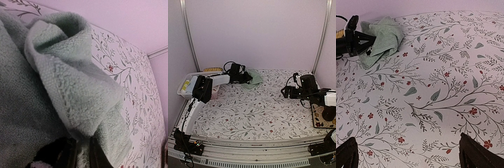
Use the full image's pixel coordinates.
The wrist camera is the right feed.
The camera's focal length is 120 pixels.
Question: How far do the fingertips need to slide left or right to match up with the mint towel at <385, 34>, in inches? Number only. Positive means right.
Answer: -2.9

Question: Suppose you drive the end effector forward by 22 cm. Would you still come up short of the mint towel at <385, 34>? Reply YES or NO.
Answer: YES.

